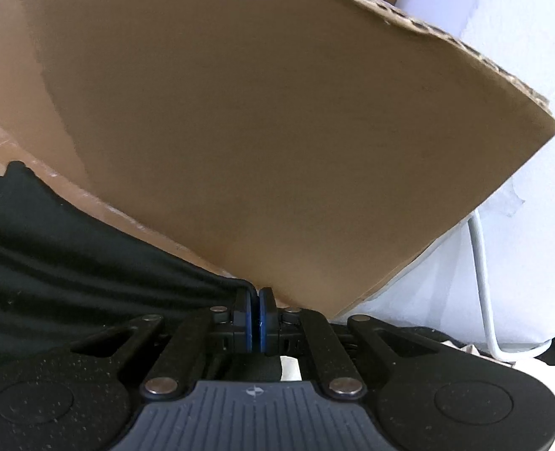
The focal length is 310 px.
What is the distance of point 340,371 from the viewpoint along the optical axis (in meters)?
0.06

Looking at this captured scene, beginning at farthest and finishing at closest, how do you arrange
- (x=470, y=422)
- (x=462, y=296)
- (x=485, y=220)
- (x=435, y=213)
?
1. (x=462, y=296)
2. (x=485, y=220)
3. (x=435, y=213)
4. (x=470, y=422)

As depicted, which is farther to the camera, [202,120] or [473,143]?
[202,120]

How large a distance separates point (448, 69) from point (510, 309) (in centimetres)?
20.2

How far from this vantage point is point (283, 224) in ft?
0.52

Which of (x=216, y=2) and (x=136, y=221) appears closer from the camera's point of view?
(x=216, y=2)

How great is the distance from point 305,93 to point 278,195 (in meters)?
0.06

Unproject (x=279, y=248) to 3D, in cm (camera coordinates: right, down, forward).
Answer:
(0.1, 1.3, 17.7)

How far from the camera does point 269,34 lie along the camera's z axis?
3.37 inches

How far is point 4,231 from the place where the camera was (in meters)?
0.17

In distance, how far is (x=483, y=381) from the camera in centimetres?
5.2

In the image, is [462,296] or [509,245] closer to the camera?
[509,245]

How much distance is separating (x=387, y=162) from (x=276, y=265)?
10.8 centimetres

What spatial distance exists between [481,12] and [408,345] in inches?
4.90

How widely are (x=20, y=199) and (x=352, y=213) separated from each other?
8.63 inches

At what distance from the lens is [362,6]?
6.7cm

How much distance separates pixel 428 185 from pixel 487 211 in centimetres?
7.2

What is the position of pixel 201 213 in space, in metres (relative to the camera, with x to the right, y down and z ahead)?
(-0.045, -0.007, 0.185)

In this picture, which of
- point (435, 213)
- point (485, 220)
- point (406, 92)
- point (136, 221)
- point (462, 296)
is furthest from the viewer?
point (136, 221)

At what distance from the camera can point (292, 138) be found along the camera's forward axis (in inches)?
4.51

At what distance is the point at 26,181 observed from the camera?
18.1 centimetres

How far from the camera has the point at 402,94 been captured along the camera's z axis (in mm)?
82

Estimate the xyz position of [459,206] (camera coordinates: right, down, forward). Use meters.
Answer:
(0.067, -0.007, 0.103)
